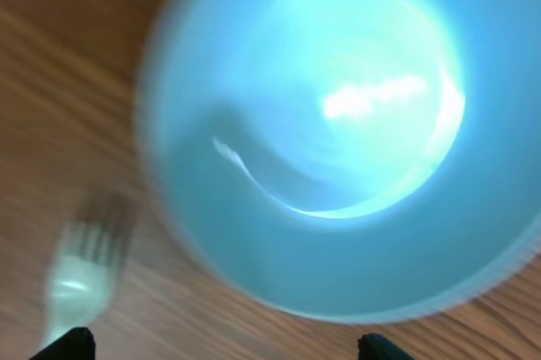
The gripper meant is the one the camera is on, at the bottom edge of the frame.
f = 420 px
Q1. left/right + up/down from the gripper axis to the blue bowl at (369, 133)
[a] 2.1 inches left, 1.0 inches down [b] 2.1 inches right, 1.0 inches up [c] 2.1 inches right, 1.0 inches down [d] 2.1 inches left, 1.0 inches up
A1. b

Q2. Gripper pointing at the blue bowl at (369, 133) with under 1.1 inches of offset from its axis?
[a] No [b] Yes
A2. a

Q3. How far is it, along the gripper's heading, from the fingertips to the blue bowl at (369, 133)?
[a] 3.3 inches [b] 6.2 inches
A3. a

